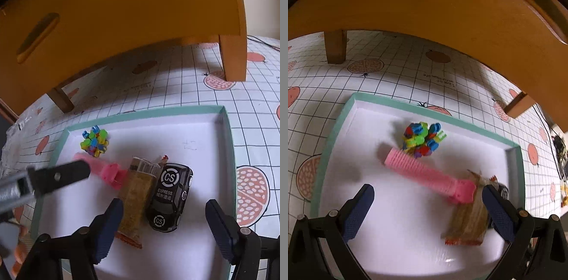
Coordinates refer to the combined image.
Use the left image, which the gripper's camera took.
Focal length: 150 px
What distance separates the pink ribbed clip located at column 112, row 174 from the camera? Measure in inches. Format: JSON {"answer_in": 6.6}
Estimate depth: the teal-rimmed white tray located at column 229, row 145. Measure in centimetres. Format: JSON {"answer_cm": 15.5}
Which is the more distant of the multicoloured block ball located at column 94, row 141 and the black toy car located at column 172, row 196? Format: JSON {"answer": "multicoloured block ball"}
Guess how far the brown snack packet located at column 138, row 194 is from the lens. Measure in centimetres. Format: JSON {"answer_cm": 15.2}
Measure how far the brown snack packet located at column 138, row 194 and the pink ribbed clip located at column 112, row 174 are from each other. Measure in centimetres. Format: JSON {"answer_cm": 4.1}
